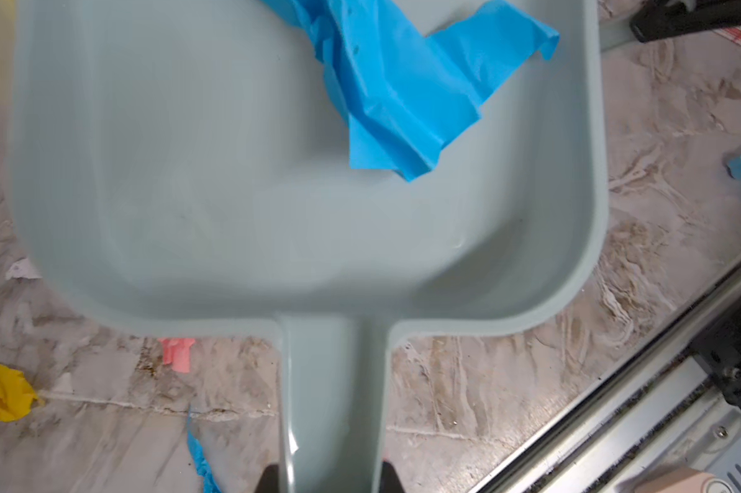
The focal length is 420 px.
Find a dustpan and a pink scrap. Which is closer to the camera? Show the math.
Dustpan: at (200, 222), depth ≈ 10.3 cm
Pink scrap: at (179, 356), depth ≈ 38.9 cm
Depths: 10.3 < 38.9
Closer to the camera: dustpan
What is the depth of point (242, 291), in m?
0.102
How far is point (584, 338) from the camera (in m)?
0.399
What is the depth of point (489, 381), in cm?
38.9
